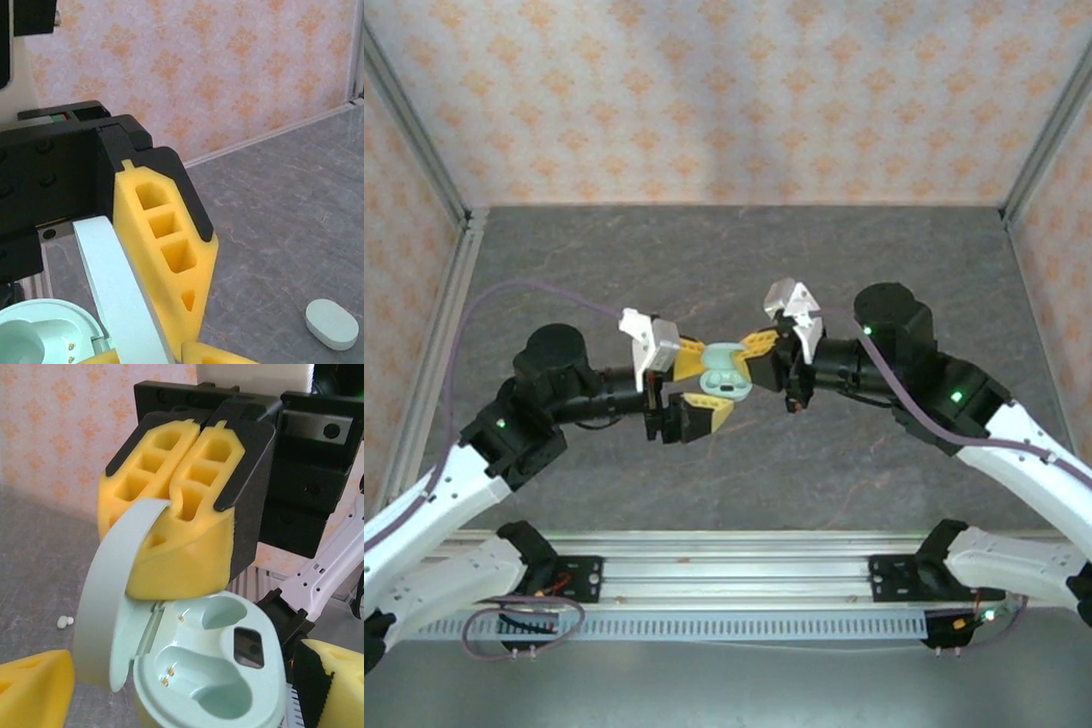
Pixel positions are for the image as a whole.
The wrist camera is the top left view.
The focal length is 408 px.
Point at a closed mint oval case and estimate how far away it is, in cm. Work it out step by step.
Location: (332, 324)
Edges: (318, 339), (344, 308)
Size in pixels = sqrt((344 - 318)**2 + (339 - 308)**2) = 40 px
Physical size ~ 4.4 cm
Depth = focal length * physical size / size in pixels = 408 * 4.4 / 40 = 44.9 cm
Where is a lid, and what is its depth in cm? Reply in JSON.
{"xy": [129, 306], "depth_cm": 7.5}
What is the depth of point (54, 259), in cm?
62.2
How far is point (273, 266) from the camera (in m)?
0.539
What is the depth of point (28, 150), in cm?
13.9
